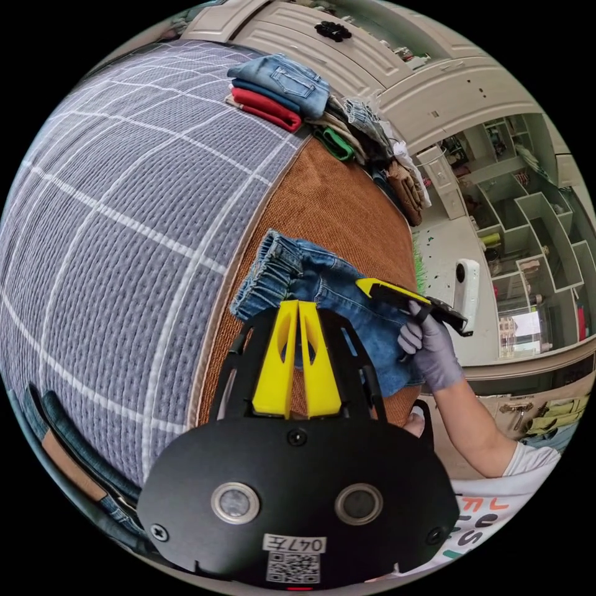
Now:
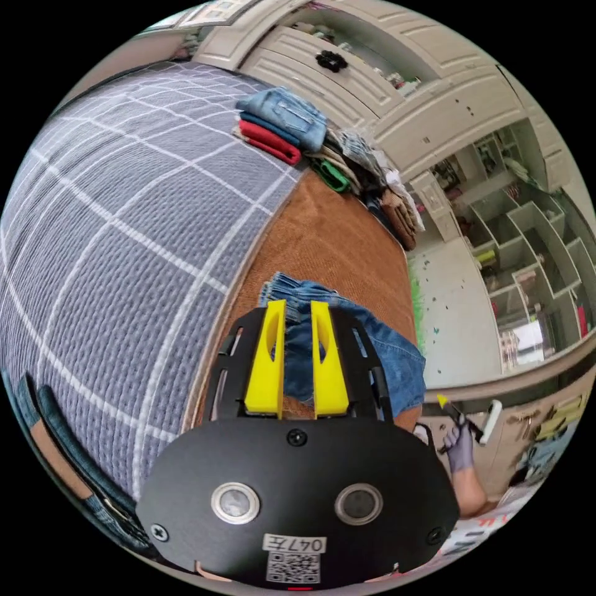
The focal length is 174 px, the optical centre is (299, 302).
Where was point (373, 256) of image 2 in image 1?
[378, 230]
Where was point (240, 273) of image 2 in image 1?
[238, 251]
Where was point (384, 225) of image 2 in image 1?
[390, 198]
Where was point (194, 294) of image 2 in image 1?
[189, 277]
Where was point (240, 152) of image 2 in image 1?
[234, 120]
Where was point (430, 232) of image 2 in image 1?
[436, 208]
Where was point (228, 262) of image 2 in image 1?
[225, 239]
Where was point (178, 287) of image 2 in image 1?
[172, 271]
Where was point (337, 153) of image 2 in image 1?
[341, 120]
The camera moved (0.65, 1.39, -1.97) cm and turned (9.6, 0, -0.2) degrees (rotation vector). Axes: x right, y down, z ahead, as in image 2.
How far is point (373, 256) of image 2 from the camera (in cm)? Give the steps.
In image 1: (378, 230)
Lens distortion: too large to triangulate
Depth ≈ 69.4 cm
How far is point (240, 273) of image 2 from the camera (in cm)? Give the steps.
In image 1: (238, 251)
Lens distortion: small
With the camera's turn undone = (238, 251) rotated by (-9.6, 0, 0.2) degrees = (240, 281)
Shift in y = 281 - 273 = 8 px, too small to triangulate
Depth ≈ 31.1 cm
